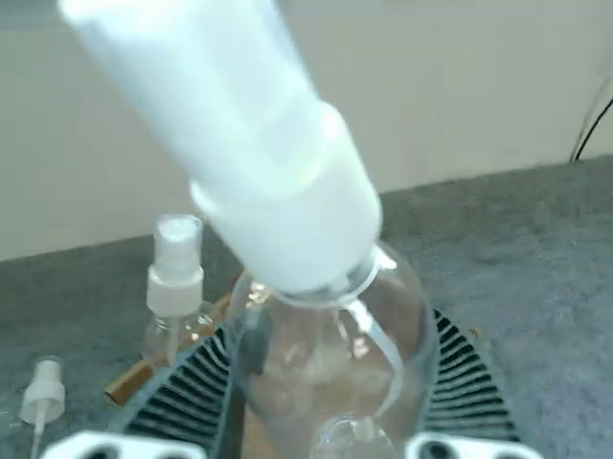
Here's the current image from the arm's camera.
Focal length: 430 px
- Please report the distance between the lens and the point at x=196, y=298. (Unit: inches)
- 7.3 inches
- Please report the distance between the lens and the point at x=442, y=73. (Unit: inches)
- 15.4 inches
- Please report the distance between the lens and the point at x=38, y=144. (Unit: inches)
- 14.1 inches
